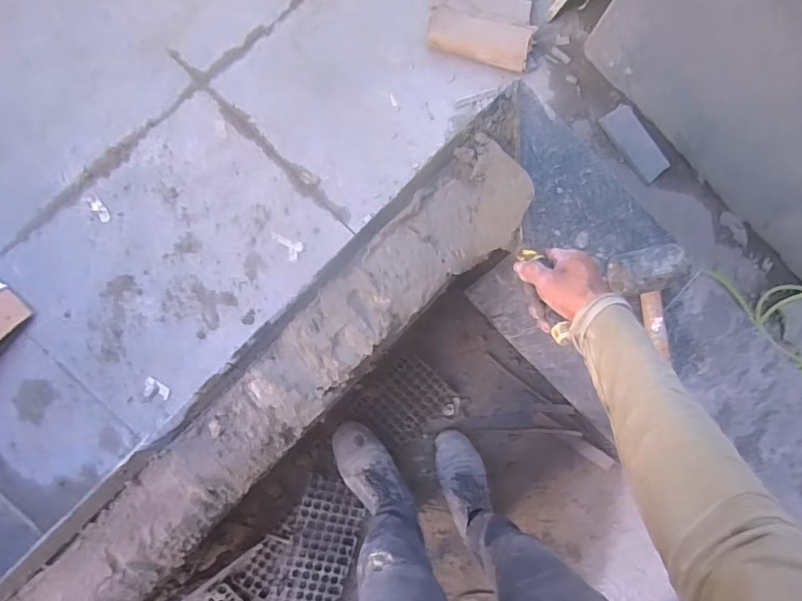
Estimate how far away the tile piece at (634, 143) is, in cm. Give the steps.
Edge pixels: (611, 110), (658, 177)
Physical span ≈ 18.9 cm
Apparent span = √((658 - 611)² + (177 - 110)²) = 82 px
Focal length ≈ 510 px
Distance = focal length × physical span / apparent span = 510 × 18.9 / 82 = 117.5 cm
